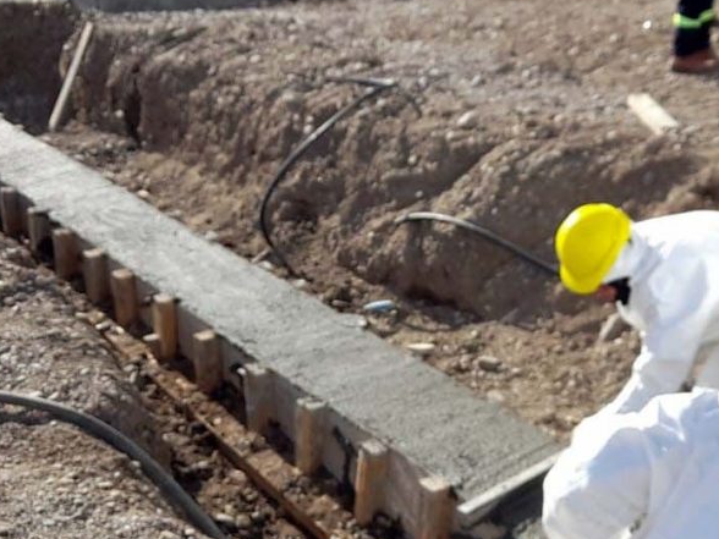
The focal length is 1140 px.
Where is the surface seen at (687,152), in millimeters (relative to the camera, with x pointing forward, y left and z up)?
(5901, -1728, 617)

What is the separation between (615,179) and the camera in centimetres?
592

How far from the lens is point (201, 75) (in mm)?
8453

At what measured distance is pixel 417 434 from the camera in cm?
467

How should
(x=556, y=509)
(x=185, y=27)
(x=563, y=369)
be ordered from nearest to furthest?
(x=556, y=509) < (x=563, y=369) < (x=185, y=27)

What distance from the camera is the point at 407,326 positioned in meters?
6.23

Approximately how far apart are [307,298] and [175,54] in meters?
3.59

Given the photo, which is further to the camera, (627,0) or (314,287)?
(627,0)

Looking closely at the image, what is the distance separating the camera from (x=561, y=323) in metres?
5.69

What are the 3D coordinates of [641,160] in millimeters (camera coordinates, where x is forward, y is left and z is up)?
(5929, -1488, 574)

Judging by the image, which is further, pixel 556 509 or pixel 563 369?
pixel 563 369

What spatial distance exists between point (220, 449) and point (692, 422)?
11.1ft

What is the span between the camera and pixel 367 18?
936 centimetres

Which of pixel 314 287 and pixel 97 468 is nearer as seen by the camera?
pixel 97 468

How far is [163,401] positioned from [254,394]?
71 cm

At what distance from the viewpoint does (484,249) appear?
6203 millimetres

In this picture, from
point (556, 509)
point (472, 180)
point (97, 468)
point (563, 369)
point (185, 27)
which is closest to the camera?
point (556, 509)

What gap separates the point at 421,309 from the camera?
638 cm

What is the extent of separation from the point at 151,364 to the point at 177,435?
2.01 ft

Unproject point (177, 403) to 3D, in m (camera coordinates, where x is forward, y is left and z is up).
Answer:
(5.69, 0.89, -0.66)

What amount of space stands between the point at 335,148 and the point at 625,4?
3.89m

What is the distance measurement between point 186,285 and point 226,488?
1329 millimetres

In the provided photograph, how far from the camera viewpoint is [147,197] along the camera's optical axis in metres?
8.10
